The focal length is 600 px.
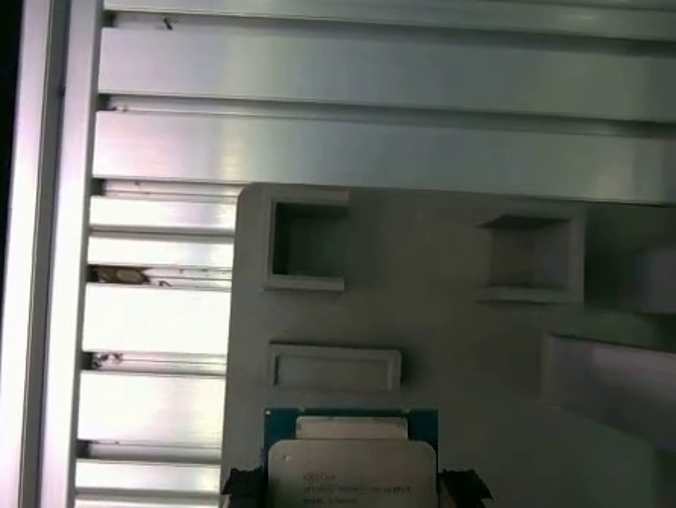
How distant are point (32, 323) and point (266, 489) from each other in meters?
0.175

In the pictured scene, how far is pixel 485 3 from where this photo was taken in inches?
11.36

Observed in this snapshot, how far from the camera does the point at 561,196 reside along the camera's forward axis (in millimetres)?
283

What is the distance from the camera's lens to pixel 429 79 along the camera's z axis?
0.931 feet

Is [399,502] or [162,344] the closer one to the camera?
[399,502]

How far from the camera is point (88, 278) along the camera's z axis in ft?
0.893

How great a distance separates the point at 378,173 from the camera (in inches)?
10.98

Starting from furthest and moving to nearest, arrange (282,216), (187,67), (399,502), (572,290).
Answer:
(187,67) → (282,216) → (572,290) → (399,502)

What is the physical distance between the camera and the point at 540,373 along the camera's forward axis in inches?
10.71

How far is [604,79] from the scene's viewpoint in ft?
0.948

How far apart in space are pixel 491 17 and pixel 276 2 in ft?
0.336

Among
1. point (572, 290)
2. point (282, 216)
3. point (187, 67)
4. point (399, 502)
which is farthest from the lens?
point (187, 67)

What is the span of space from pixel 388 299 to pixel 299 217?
5.4cm

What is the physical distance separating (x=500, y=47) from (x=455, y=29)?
23 mm

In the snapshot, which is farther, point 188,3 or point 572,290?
point 188,3

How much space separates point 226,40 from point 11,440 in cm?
20.8

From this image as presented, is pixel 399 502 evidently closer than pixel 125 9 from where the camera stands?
Yes

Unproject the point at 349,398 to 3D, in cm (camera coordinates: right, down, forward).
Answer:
(0.5, 6.4, 26.4)

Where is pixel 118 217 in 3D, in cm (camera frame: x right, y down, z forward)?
(-10.1, -1.7, 27.2)

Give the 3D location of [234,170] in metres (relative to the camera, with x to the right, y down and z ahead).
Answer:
(-0.048, -0.038, 0.276)

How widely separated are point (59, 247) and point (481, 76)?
0.212 metres

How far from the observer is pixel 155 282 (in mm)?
273

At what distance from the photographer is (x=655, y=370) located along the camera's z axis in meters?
0.184
